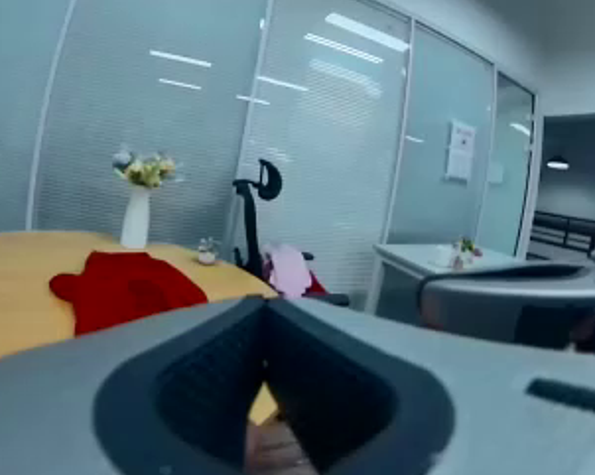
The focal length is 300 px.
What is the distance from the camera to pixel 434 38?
6.245 ft

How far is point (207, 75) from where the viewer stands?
1379 millimetres

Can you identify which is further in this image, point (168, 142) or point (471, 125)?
point (471, 125)

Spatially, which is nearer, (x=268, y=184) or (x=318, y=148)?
(x=268, y=184)

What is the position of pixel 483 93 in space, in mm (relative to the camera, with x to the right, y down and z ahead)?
(1726, -1183, 2259)

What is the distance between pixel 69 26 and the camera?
1011 mm

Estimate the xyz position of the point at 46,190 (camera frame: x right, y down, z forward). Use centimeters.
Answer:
(-130.1, -16.8, 123.7)

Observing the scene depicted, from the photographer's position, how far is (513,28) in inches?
91.22

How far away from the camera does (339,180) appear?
6.071ft

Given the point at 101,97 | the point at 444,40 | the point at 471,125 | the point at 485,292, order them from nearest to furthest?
the point at 485,292
the point at 101,97
the point at 444,40
the point at 471,125

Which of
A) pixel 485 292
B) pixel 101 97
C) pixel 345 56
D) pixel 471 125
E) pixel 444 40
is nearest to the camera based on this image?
pixel 485 292

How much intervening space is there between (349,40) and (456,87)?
108.4 centimetres

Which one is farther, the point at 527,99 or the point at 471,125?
the point at 527,99

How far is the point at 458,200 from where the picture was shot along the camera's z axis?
2.361 meters

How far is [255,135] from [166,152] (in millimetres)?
500

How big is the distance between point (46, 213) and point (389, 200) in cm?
210.7

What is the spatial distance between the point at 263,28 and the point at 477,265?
5.991ft

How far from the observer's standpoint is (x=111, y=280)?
25.06 inches

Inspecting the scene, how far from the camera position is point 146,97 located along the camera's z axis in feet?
4.256

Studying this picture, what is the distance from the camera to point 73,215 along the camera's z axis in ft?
4.375

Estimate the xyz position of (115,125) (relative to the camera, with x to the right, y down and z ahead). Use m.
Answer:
(-0.942, -0.536, 1.279)

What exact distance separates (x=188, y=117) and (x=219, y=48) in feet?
1.427

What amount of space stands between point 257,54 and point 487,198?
242.2cm
